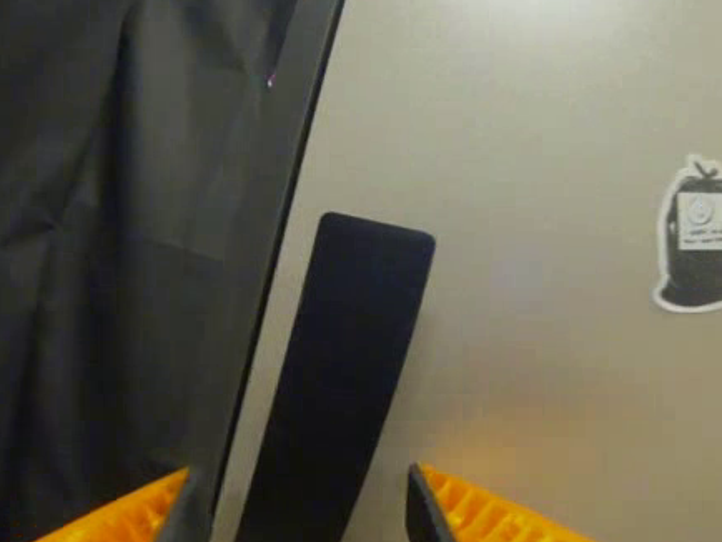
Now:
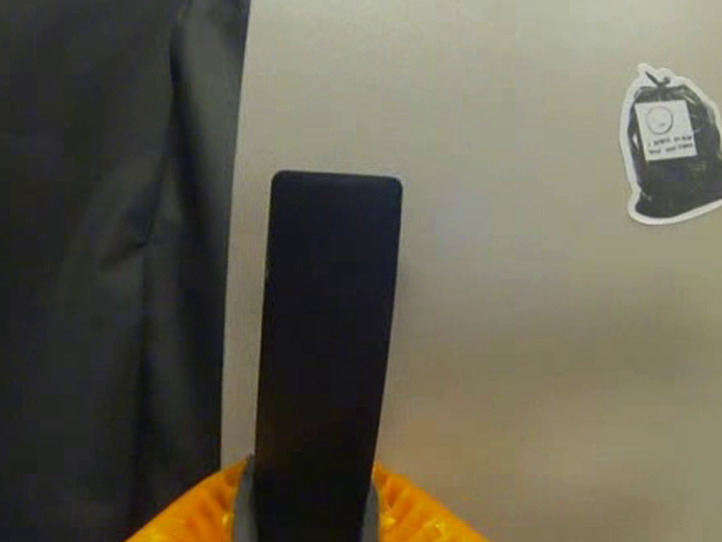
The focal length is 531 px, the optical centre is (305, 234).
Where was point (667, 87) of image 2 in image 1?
[714, 179]
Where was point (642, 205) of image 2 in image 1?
[668, 291]
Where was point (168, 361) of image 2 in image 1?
[56, 352]
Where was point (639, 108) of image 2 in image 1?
[682, 197]
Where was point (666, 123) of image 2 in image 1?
[706, 215]
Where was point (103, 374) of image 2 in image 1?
out of view
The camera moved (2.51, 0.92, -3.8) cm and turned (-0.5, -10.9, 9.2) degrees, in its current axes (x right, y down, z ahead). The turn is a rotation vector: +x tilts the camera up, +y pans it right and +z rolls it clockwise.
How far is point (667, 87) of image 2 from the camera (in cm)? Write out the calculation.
Same point in image 1: (714, 179)
Lens distortion: too large to triangulate
Estimated depth ≈ 13.0 cm
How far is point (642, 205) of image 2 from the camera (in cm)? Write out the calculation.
Same point in image 1: (668, 291)
Lens distortion: too large to triangulate
Estimated depth ≈ 13.5 cm
